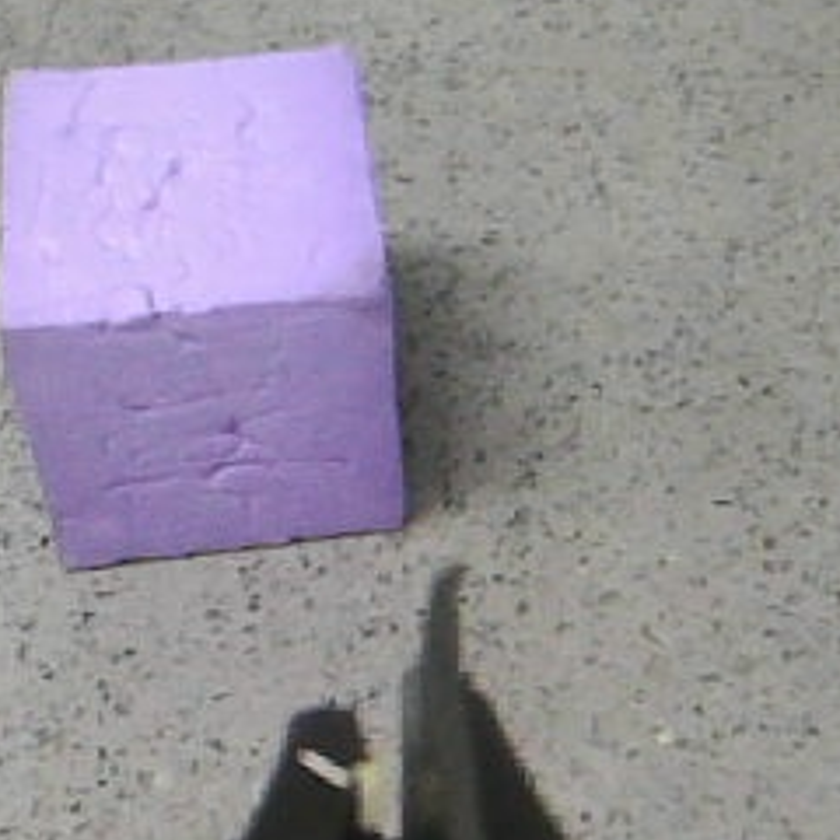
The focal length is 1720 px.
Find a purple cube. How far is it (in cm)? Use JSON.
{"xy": [201, 358], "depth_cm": 25.8}
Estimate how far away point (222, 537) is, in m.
0.288
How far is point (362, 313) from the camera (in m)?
0.254
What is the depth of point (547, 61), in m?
0.379
